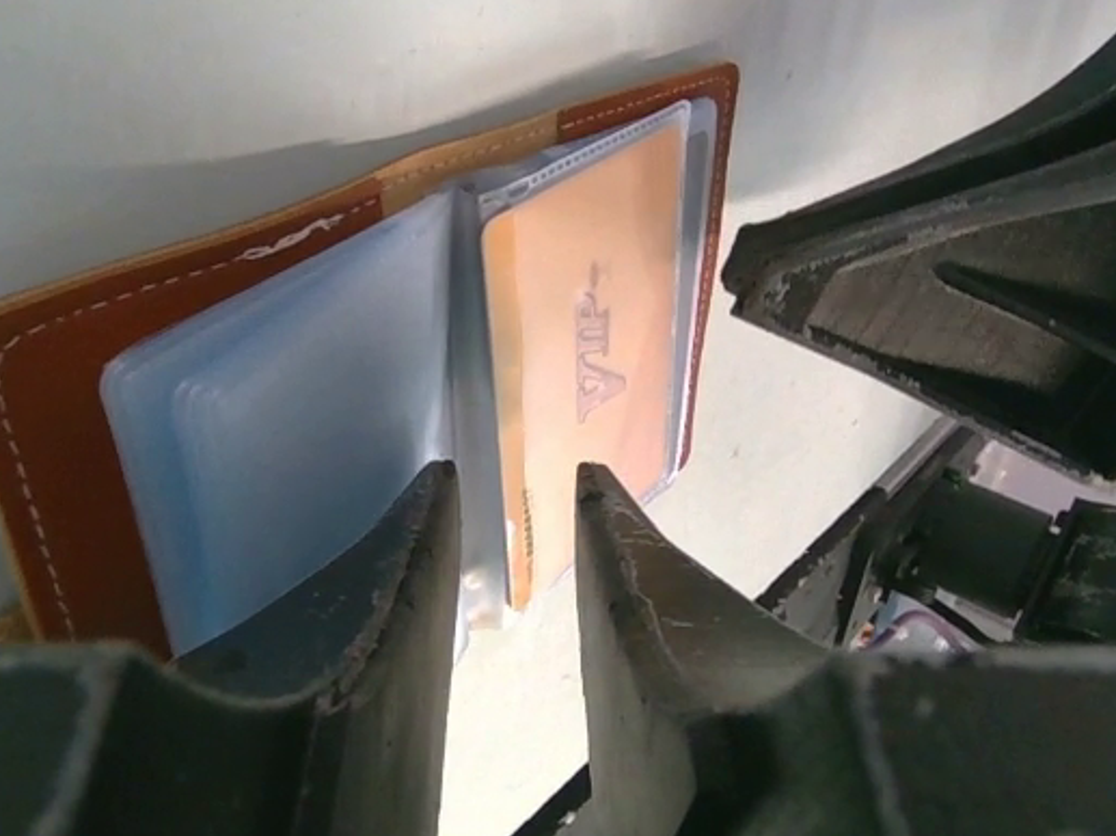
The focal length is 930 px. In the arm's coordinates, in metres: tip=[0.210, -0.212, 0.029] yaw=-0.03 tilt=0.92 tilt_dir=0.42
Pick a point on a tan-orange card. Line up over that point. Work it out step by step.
Tan-orange card: at (579, 249)
Going straight down, the gripper lands at: (451, 449)
Gap right in the image: about 0.030 m
Gap up in the image: about 0.028 m
Image right, in the arm's axes = (cos(yaw), sin(yaw)) = (cos(-0.03), sin(-0.03)) = (1.000, -0.030)
Image up, in the arm's axes = (-sin(yaw), cos(yaw)) = (0.030, 1.000)
Move = gap right * image right + gap up * image up = 0.030 * (1.000, -0.030) + 0.028 * (0.030, 1.000) = (0.031, 0.027) m
New position = tip + move = (0.210, -0.212) + (0.031, 0.027) = (0.241, -0.185) m
Length of the move = sqrt(0.031^2 + 0.027^2) = 0.041 m
Lined up before the move (within 0.02 m)? 0.041 >= 0.02, so no
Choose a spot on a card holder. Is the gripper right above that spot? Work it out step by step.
Card holder: at (33, 346)
Going straight down, the gripper lands at: (451, 449)
Gap right in the image: about -0.058 m
Gap up in the image: about 0.043 m
Image right, in the arm's axes = (cos(yaw), sin(yaw)) = (cos(-0.03), sin(-0.03)) = (1.000, -0.030)
Image up, in the arm's axes = (-sin(yaw), cos(yaw)) = (0.030, 1.000)
Move = gap right * image right + gap up * image up = -0.058 * (1.000, -0.030) + 0.043 * (0.030, 1.000) = (-0.057, 0.045) m
New position = tip + move = (0.210, -0.212) + (-0.057, 0.045) = (0.153, -0.167) m
Length of the move = sqrt((-0.057)^2 + 0.045^2) = 0.073 m
Lined up (within 0.02 m)? 0.073 >= 0.02, so no
